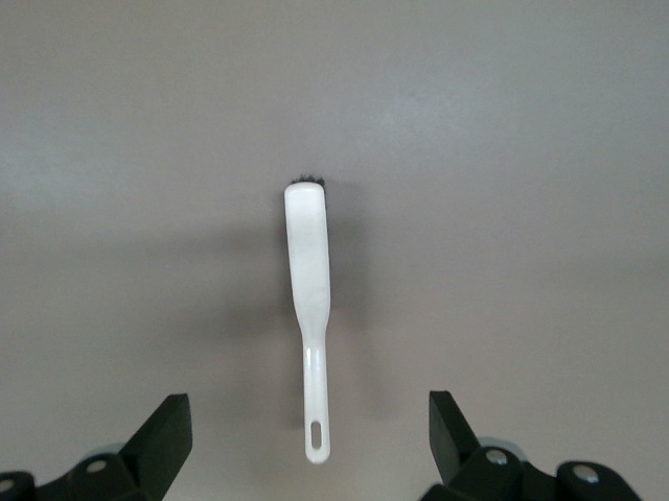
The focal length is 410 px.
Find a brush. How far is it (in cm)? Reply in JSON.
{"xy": [305, 195], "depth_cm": 38.8}
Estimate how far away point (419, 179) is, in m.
0.428
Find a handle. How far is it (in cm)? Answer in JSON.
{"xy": [317, 422], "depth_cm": 43.3}
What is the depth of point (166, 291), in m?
0.465
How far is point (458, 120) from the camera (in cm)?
41.3
